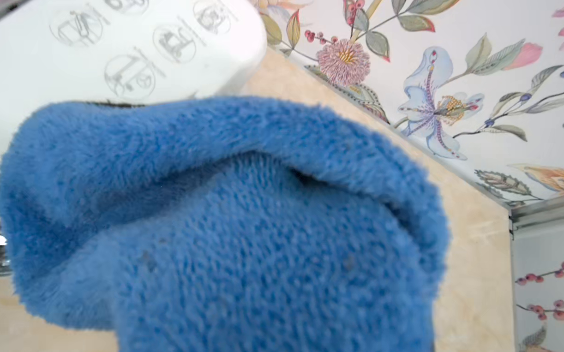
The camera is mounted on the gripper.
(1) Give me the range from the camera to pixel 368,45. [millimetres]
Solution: 537 millimetres.
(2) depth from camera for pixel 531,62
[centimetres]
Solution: The camera is 51.1 centimetres from pixel 531,62.
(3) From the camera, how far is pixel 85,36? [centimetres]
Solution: Pixel 85,36 sits about 13.1 centimetres away.
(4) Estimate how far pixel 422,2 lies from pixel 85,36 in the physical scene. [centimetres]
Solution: ~46.9 centimetres
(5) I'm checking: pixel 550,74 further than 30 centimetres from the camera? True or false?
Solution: true
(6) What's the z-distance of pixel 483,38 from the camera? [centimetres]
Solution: Approximately 49.8 centimetres.
